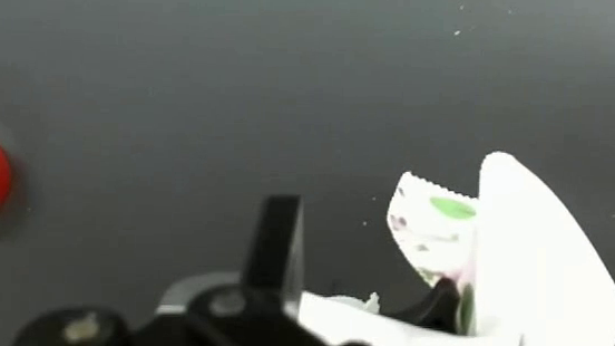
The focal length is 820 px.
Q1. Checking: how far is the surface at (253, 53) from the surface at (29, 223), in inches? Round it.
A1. Around 6 inches, point to point.

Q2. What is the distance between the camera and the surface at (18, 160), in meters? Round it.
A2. 0.45 meters or so.

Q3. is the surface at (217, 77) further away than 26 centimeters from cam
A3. yes

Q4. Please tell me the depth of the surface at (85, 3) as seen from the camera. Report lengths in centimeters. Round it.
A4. Roughly 43 centimeters from the viewpoint.

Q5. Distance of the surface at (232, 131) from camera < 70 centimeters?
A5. yes

